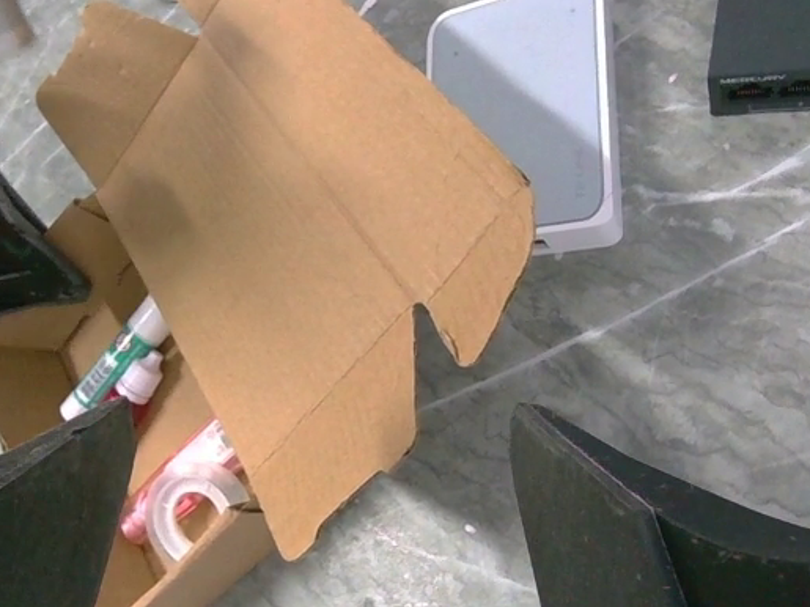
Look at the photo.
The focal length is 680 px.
(1) When packing items in order from the camera's right side to its left side, would the gripper be packed before the tape roll @ x=205, y=478?
Solution: yes
(2) If the tape roll @ x=205, y=478 must end up exactly halfway across the photo, which way does it travel, right or left?
Solution: right
